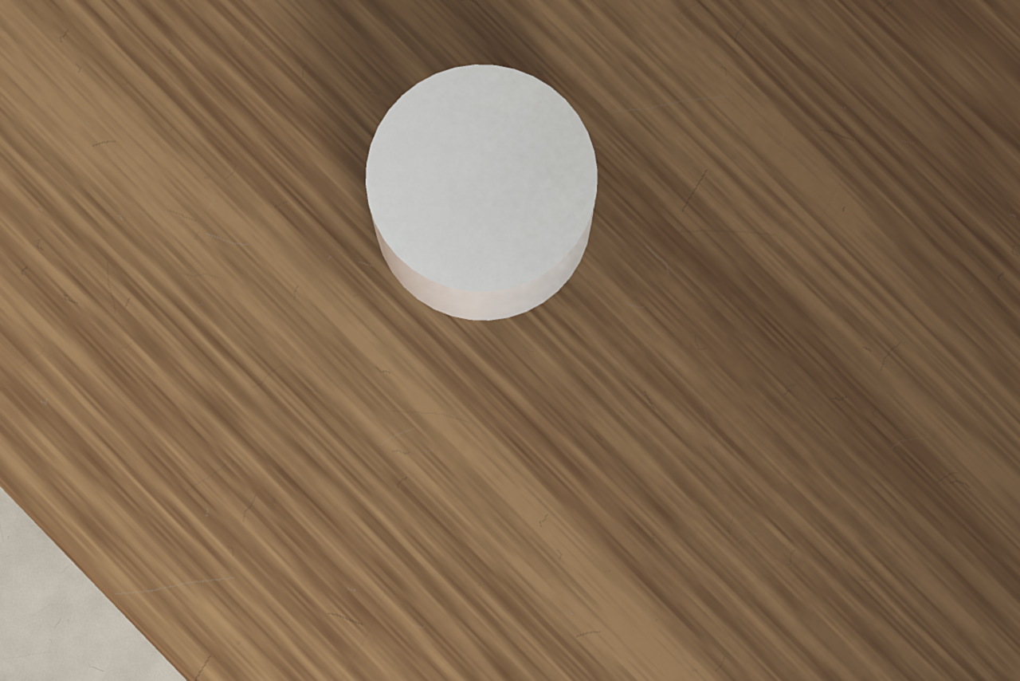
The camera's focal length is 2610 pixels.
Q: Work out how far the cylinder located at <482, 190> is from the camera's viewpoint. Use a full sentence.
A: The depth at the cylinder located at <482, 190> is 61.0 cm.
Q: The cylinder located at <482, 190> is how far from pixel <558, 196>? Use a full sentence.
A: Pixel <558, 196> and the cylinder located at <482, 190> sit about 1.8 cm from each other.
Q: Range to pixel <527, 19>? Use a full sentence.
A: Measured from the camera, pixel <527, 19> is 65.9 cm away.
